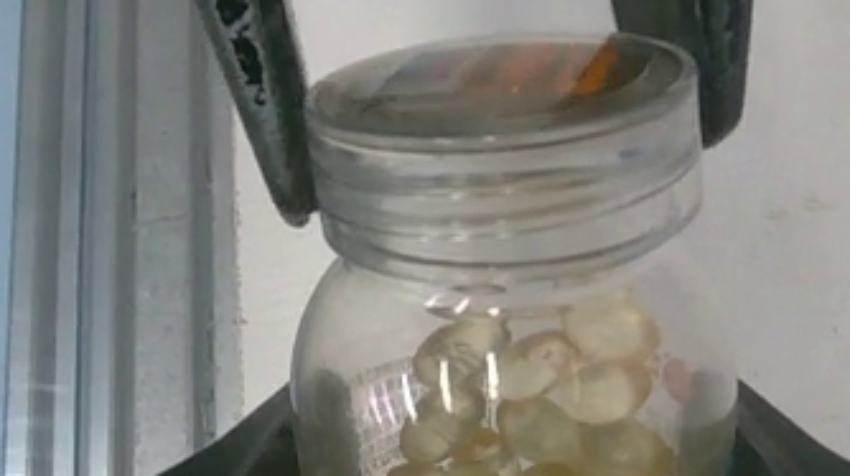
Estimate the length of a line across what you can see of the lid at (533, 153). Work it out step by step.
Real size ≈ 3.7 cm
Endpoints: (315, 161), (699, 148)
Size in the image = √((699 - 315)² + (161 - 148)²) = 384 px
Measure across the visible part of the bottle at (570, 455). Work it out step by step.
Real size ≈ 4.6 cm
Endpoints: (301, 455), (729, 455)
Size in the image = 729 - 301 = 428 px
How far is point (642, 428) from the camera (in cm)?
9.6
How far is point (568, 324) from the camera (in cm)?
9.2
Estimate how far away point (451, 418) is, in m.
0.095
